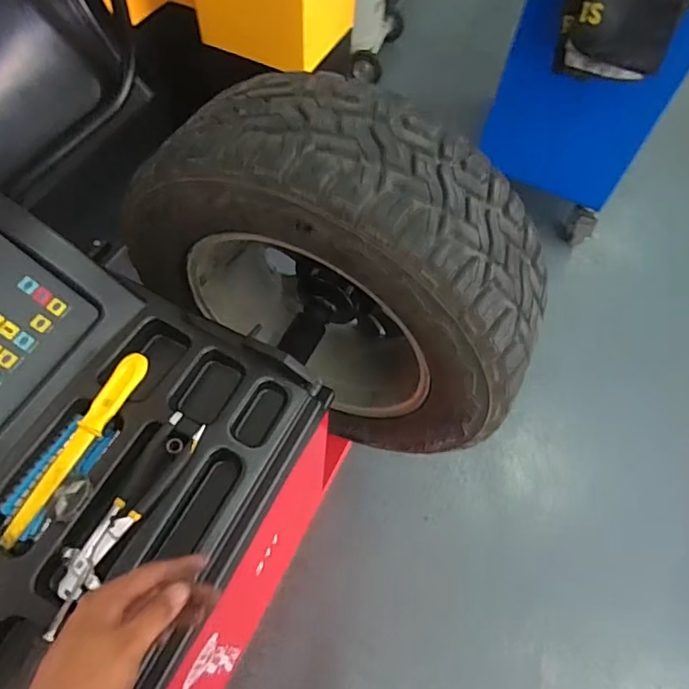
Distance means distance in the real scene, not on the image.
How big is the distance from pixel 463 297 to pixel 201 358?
0.366m

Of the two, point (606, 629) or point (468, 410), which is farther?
point (606, 629)

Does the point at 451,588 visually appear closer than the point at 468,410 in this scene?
No

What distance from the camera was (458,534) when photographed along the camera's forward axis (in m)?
1.425

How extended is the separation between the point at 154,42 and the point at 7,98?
0.369 meters

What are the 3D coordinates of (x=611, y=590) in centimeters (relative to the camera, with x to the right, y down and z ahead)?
(72.1, 66.6, 144.2)

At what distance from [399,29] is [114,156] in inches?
69.53

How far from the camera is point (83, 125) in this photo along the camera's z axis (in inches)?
48.62

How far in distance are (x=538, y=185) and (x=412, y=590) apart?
1196 mm

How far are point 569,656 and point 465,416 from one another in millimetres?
902

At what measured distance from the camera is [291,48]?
1.305m

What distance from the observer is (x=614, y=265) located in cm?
190.9

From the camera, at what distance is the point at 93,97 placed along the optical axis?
123.2 cm

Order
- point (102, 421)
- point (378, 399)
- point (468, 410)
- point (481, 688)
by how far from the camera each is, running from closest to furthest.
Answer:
1. point (102, 421)
2. point (468, 410)
3. point (378, 399)
4. point (481, 688)

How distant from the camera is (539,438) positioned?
5.127ft

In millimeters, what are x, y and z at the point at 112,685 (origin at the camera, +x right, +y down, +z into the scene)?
(-157, 230, 360)

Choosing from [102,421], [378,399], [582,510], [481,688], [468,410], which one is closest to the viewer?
[102,421]

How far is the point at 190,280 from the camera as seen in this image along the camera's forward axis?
0.982m

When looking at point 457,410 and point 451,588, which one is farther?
point 451,588

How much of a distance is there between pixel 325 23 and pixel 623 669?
178.0cm

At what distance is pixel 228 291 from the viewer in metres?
1.087

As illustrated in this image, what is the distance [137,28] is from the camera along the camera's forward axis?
1.235m

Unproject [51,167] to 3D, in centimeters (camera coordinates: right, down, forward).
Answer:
(-65.7, -39.8, 119.9)
